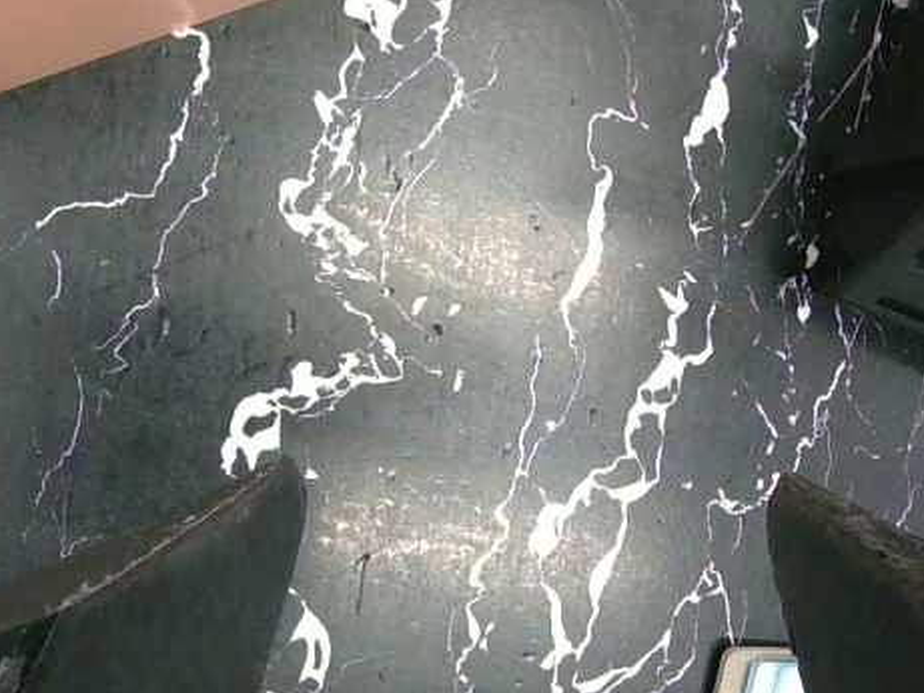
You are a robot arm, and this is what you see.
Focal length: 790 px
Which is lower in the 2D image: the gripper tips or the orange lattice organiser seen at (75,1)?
the gripper tips
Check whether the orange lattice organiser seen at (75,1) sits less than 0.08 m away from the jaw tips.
no
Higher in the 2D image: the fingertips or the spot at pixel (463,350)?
the spot at pixel (463,350)
